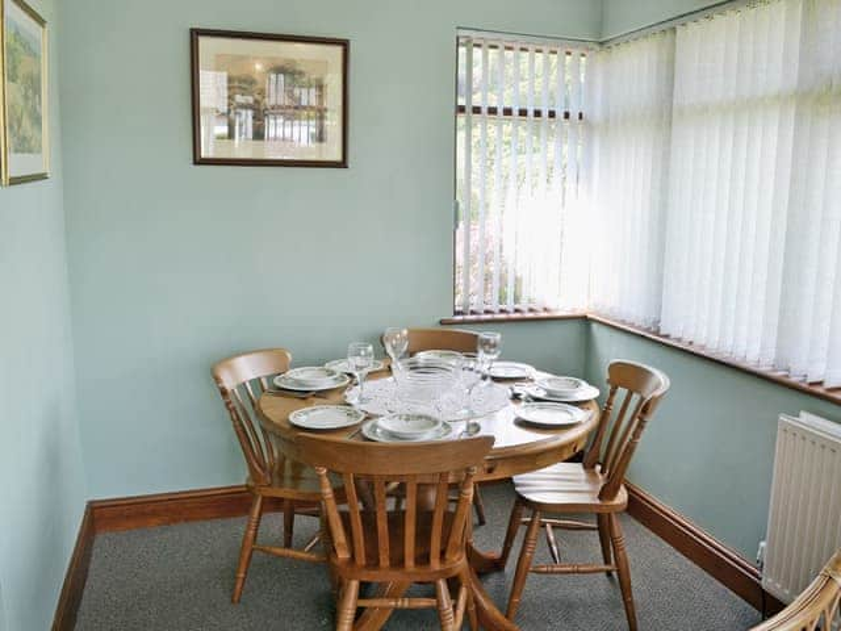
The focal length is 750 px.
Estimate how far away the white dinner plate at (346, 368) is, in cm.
297.3
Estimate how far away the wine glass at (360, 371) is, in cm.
258.2
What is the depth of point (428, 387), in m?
2.777
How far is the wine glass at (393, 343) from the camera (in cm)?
273.0
